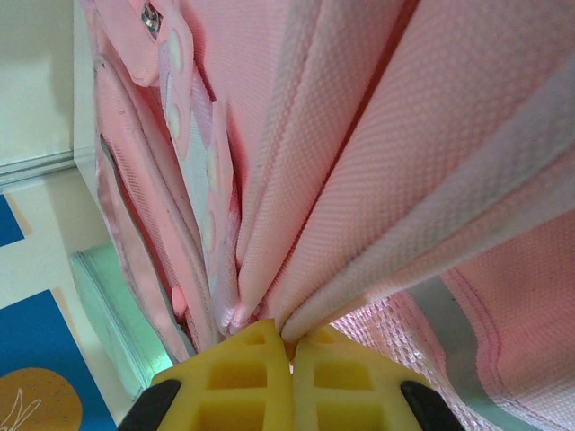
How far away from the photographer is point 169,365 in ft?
1.527

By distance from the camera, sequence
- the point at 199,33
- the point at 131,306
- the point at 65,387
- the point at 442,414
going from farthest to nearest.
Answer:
1. the point at 65,387
2. the point at 131,306
3. the point at 199,33
4. the point at 442,414

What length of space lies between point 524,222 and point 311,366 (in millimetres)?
45

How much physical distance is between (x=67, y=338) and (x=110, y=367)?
94 mm

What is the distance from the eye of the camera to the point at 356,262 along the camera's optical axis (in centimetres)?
6.8

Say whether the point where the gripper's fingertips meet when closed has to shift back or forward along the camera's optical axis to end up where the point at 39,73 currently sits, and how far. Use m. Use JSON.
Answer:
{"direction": "forward", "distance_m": 0.415}

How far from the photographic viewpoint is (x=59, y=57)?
502mm

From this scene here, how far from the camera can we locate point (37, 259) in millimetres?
660

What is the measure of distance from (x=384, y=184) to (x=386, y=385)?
0.117 feet

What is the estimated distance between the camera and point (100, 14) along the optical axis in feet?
0.707

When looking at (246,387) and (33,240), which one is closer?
(246,387)

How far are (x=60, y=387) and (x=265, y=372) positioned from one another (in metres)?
0.719

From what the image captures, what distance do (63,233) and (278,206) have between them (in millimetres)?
758

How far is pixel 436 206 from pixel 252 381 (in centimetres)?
5.0

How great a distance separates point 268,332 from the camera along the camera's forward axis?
8.3cm

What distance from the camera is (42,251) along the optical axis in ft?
2.195

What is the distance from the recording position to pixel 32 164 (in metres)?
0.692

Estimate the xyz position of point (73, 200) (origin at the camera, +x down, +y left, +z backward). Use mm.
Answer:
(-28, 440, -726)

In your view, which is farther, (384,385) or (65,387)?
(65,387)

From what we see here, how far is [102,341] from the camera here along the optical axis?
2.083ft

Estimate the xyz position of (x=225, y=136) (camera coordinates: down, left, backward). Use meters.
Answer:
(-0.029, 0.022, -0.130)

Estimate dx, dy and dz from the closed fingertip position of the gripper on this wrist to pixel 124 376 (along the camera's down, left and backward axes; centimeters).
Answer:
(22.3, 25.5, -45.8)

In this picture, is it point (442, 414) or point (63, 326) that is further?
point (63, 326)

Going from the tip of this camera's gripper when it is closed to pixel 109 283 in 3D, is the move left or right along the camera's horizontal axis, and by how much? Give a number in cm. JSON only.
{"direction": "left", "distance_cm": 24.5}

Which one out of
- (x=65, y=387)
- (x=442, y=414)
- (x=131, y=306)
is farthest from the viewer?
(x=65, y=387)

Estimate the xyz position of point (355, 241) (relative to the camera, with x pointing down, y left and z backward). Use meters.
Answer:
(0.005, -0.013, -0.067)

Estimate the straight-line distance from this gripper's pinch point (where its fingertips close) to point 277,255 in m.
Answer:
0.024
